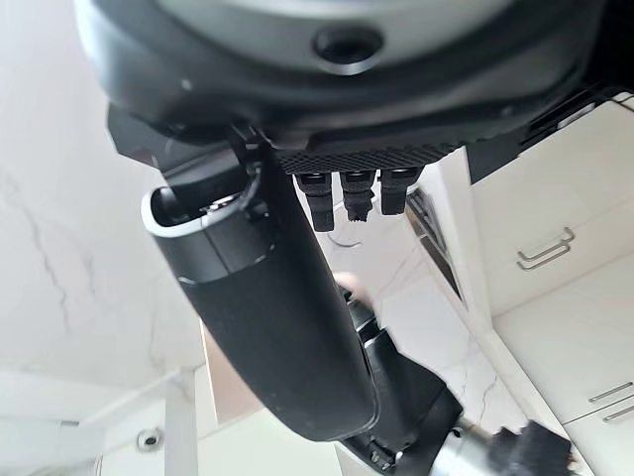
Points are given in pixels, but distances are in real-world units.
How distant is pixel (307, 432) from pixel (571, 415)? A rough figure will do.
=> 116 centimetres
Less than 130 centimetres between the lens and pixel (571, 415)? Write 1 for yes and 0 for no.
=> 1
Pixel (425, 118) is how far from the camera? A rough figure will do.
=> 5 centimetres
